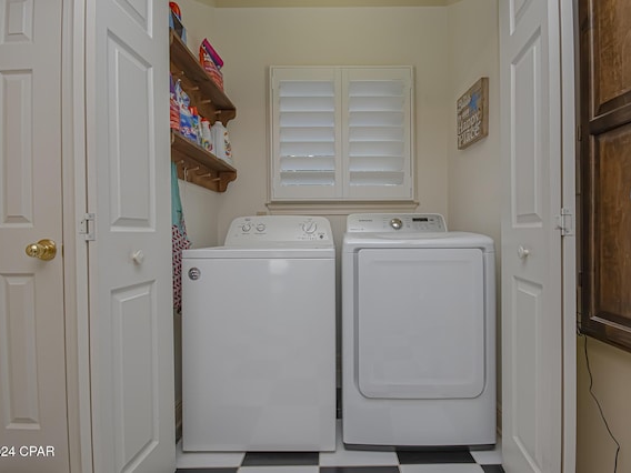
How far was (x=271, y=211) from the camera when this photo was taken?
8.03ft

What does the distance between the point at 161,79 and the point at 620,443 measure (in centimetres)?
194

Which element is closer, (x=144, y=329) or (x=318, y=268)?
(x=144, y=329)

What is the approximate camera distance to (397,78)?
7.69ft

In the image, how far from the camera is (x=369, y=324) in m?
1.58

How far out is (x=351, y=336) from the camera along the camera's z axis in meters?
1.59

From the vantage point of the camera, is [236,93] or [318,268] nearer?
[318,268]

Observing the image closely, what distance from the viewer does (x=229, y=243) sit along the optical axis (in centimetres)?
206

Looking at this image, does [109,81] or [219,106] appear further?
[219,106]

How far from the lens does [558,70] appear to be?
39.7 inches

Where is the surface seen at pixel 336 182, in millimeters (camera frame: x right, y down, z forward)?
(137, -352, 2371)

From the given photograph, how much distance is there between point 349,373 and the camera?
5.25 ft

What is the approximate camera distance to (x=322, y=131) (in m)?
2.36

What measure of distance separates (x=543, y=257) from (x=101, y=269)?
1.30 meters

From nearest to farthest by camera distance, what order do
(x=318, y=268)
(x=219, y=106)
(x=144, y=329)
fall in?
(x=144, y=329) < (x=318, y=268) < (x=219, y=106)

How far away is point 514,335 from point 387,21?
6.92ft

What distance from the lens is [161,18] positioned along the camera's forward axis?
1418 millimetres

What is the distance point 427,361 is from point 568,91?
112cm

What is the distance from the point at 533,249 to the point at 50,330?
1.50 meters

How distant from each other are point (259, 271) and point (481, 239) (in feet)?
3.21

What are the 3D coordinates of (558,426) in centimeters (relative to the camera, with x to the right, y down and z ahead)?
(71, 55, 103)

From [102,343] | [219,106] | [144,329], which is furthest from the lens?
[219,106]

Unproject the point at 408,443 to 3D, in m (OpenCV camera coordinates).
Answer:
(0.41, 0.91, 1.59)
